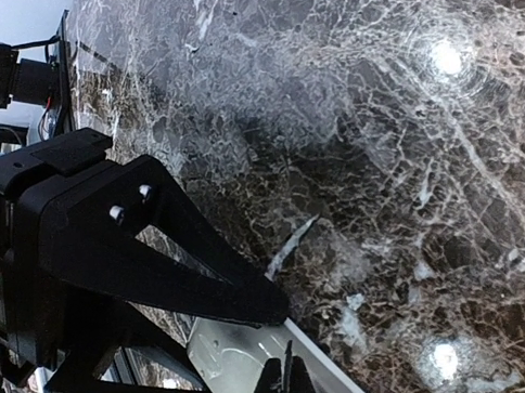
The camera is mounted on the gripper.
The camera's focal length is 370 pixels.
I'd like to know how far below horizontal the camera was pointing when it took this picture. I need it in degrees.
43
